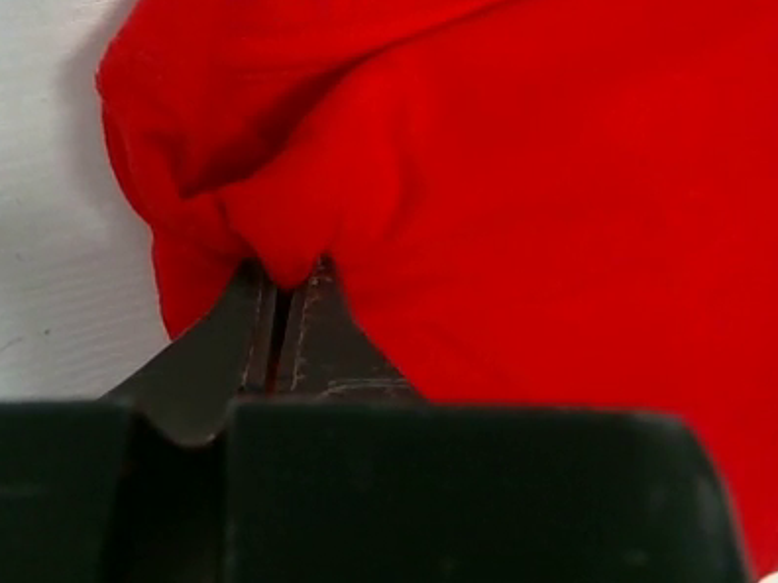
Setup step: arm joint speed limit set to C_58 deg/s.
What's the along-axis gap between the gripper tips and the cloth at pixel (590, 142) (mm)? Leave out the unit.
41

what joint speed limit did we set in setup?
The joint speed limit was set to C_58 deg/s.

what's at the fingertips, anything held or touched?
The fingertips are pinching a bunched fold of red fabric.

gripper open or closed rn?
The gripper is mostly closed, with only a narrow gap between the fingertips.

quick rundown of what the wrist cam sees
A large piece of red fabric fills most of the view, lying on a pale whitish surface that shows at the left. Dark gripper fingers come in from the bottom and meet the fabric where it's bunched into a fold.

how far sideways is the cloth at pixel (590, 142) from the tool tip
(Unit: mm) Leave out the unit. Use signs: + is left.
-68

